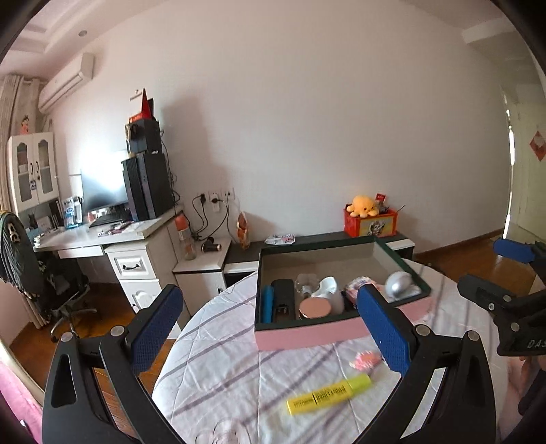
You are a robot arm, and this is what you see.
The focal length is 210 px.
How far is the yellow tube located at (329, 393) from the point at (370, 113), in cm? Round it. The distance is about 154 centimeters.
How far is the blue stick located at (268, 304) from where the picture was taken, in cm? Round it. I'd say 33 centimeters.
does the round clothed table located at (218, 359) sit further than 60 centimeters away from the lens no
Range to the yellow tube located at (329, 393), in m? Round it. Roughly 0.18 meters from the viewpoint.
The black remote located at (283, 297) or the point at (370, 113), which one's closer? That would be the black remote located at (283, 297).
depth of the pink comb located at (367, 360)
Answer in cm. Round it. Looks like 20 centimeters.
